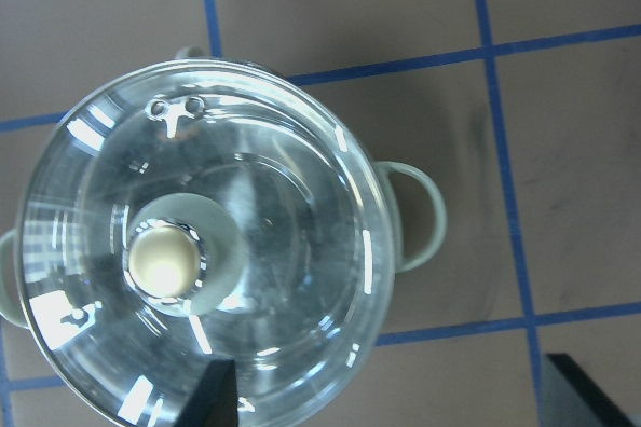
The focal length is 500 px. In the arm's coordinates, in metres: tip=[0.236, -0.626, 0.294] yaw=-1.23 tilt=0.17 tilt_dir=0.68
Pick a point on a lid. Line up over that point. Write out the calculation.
Lid: pixel (202, 168)
Where the gripper would land: (382, 292)
Gap right in the picture ~ -0.125 m
Gap up in the picture ~ 0.082 m
Picture right, in the arm's axes = (cos(yaw), sin(yaw)) = (cos(-1.23), sin(-1.23)) = (0.334, -0.942)
Picture up, in the arm's axes = (-sin(yaw), cos(yaw)) = (0.942, 0.334)
Move = gap right * picture right + gap up * picture up = -0.125 * (0.334, -0.942) + 0.082 * (0.942, 0.334) = (0.035, 0.145) m
Goal = tip + move = (0.236, -0.626) + (0.035, 0.145) = (0.271, -0.481) m
Length of the move = sqrt(0.035**2 + 0.145**2) = 0.149 m
Lined up already (within 0.02 m)? 0.149 >= 0.02, so no
